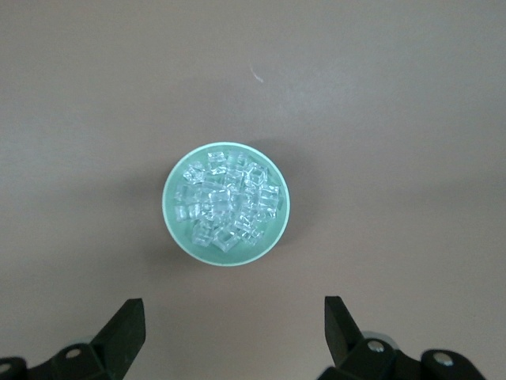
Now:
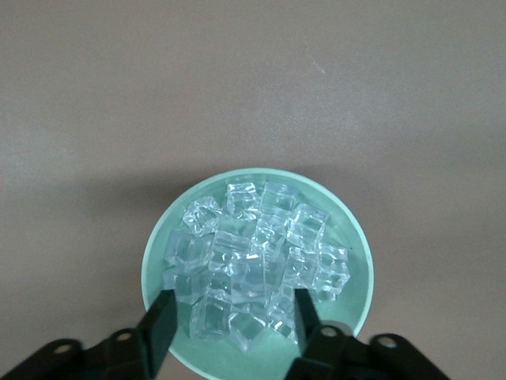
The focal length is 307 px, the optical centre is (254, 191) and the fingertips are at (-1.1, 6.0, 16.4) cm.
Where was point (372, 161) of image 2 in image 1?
[297, 134]
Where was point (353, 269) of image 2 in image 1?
[281, 198]
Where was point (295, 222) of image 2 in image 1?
[249, 173]
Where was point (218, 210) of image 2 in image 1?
[203, 168]
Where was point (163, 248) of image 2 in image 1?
[173, 191]
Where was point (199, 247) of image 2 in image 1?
[193, 190]
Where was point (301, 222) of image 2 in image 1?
[252, 173]
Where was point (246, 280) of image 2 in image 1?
[219, 206]
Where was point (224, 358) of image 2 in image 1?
[214, 254]
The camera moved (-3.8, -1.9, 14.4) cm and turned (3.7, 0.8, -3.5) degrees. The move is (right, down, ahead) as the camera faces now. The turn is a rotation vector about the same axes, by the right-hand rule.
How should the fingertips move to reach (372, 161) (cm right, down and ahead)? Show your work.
Match in image 1: (297, 134)
Lens distortion: small
With the camera's turn undone = (297, 134) rotated by (-3.7, -0.8, 3.5) degrees = (295, 157)
Shift in x = 295 − 372 = -77 px
Pixels from centre = 295 − 254 = 41 px
Depth = (focal length × move right − pixels from centre × move ahead) ÷ shift = (307 × (-3.8) − 41 × 14.4) ÷ (-77) = (-1166.6 − 590.4) ÷ (-77) = -1757 ÷ (-77) = 22.8 cm
Right of the camera = (x − centre x) × depth ÷ focal length = (372 − 254) × 22.8 ÷ 307 = 8.8 cm
Down from the camera = (y − centre y) × depth ÷ focal length = (161 − 191) × 22.8 ÷ 307 = -2.2 cm
From the fingertips = (right, down, depth) − fingertips = (8.8, -2.2, 22.8) − (-1.1, 6.0, 16.4) = (9.9, -8.2, 6.4) cm
Would closing now pinch that exact spot? no
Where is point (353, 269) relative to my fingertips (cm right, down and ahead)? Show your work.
Match in image 1: (281, 198)
Lens distortion: small
With the camera's turn undone = (281, 198) rotated by (-3.7, -0.8, 3.5) degrees = (276, 219)
Shift in x = 276 − 353 = -77 px
Pixels from centre = 276 − 254 = 22 px
Depth = (focal length × move right − pixels from centre × move ahead) ÷ shift = (307 × (-3.8) − 22 × 14.4) ÷ (-77) = (-1166.6 − 316.8) ÷ (-77) = -1483.4 ÷ (-77) = 19.3 cm
Right of the camera = (x − centre x) × depth ÷ focal length = (353 − 254) × 19.3 ÷ 307 = 6.2 cm
Down from the camera = (y − centre y) × depth ÷ focal length = (269 − 191) × 19.3 ÷ 307 = 4.9 cm
From the fingertips = (right, down, depth) − fingertips = (6.2, 4.9, 19.3) − (-1.1, 6.0, 16.4) = (7.3, -1.1, 2.9) cm
Would closing now pinch that exact spot? no
